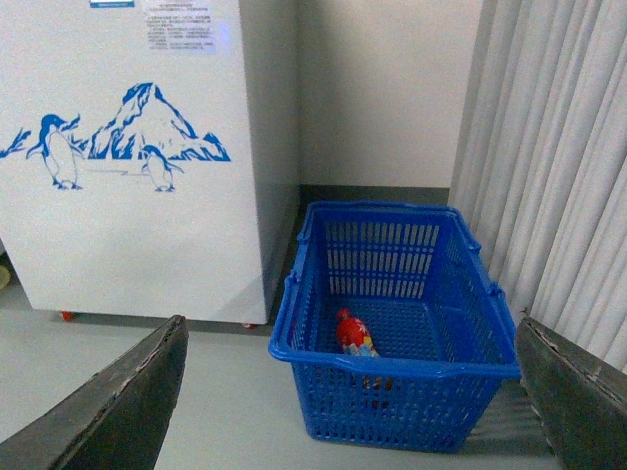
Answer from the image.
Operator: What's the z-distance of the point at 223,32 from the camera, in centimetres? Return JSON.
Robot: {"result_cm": 52.8}
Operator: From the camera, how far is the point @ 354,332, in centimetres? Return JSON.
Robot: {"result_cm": 77.2}
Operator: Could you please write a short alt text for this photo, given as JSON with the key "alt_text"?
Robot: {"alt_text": "A blue plastic basket holding a small red and white item, beside a white container decorated with blue penguins and a mountain, with dark gripper fingers at the lower edges."}
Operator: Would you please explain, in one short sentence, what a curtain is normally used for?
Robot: A curtain is normally used to block light or give privacy.
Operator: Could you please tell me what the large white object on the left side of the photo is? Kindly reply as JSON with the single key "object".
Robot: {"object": "a large white box or cabinet-like container with blue artwork on it"}
